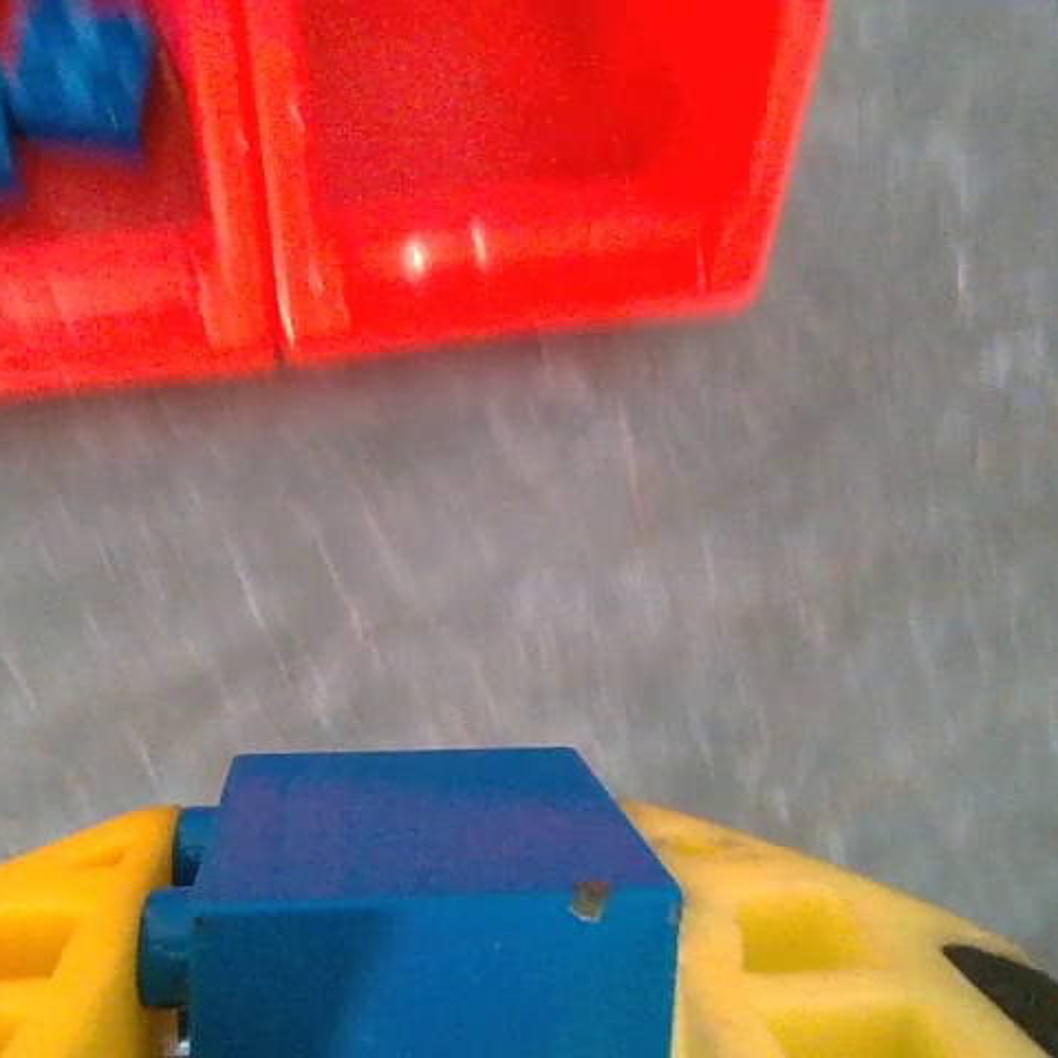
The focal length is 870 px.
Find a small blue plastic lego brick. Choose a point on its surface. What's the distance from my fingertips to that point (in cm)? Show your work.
Where the fingertips would meet: at (414, 852), depth: about 9.4 cm
Small blue plastic lego brick: at (78, 87), depth: about 21.3 cm
Ahead = object depth - fingertip depth = 21.3 - 9.4 = 11.9 cm
Right of the fingertips: about -8.2 cm
Down from the fingertips: about -14.5 cm
Straight-line distance = sqrt(ahead^2 + right^2 + down^2) = sqrt(11.9^2 + (-8.2)^2 + (-14.5)^2) = 20.5 cm
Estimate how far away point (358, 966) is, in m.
0.065
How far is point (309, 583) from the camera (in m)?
0.217
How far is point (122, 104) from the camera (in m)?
0.215
